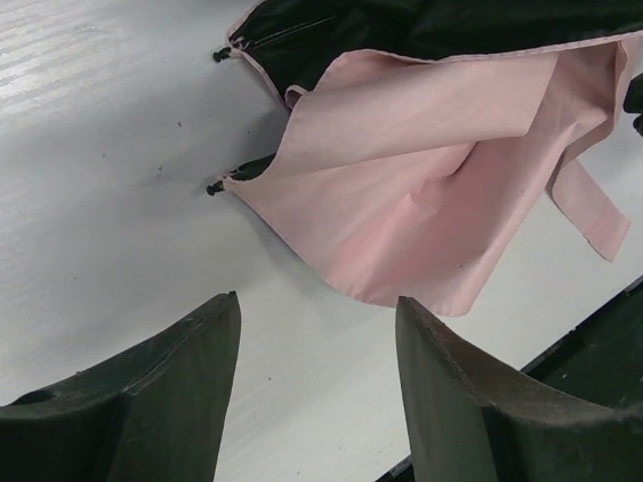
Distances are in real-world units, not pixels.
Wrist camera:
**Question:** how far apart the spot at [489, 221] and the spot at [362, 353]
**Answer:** The straight-line distance between the spot at [489, 221] and the spot at [362, 353] is 0.089 metres.

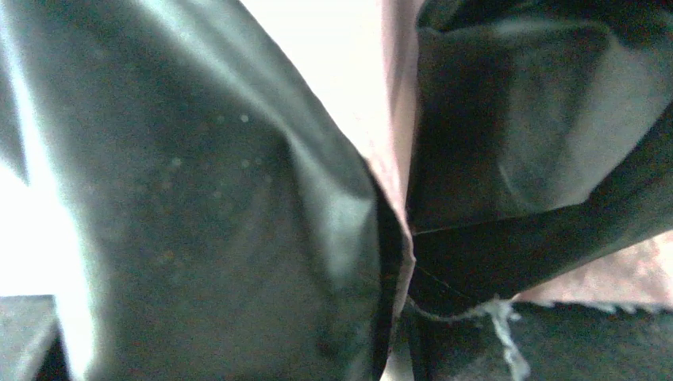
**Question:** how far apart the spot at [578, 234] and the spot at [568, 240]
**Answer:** The straight-line distance between the spot at [578, 234] and the spot at [568, 240] is 0.003 metres.

